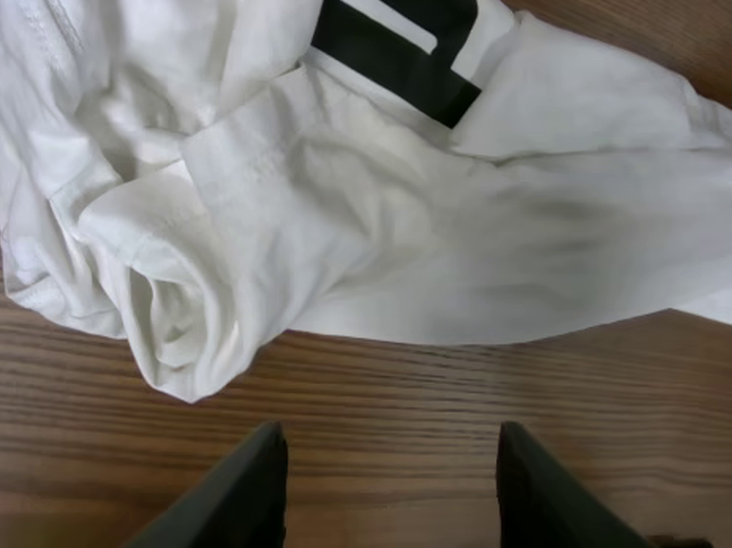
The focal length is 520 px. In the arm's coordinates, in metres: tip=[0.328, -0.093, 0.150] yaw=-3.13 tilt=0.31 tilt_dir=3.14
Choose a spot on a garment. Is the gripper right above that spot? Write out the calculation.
Garment: at (351, 158)
Spot straight below the gripper: (306, 232)
Gap right in the picture ≈ 0.024 m
Gap up in the picture ≈ 0.019 m
Picture right, in the arm's axes = (cos(yaw), sin(yaw)) = (cos(-3.13), sin(-3.13)) = (-1.000, -0.012)
Picture up, in the arm's axes = (-sin(yaw), cos(yaw)) = (0.012, -1.000)
Move = gap right · picture right + gap up · picture up = 0.024 · (-1.000, -0.012) + 0.019 · (0.012, -1.000) = (-0.024, -0.019) m
Target = tip + move = (0.328, -0.093) + (-0.024, -0.019) = (0.304, -0.112) m
Length of the move = √((-0.024)² + (-0.019)²) = 0.031 m
Lined up (within 0.02 m)? 0.031 ≥ 0.02, so no
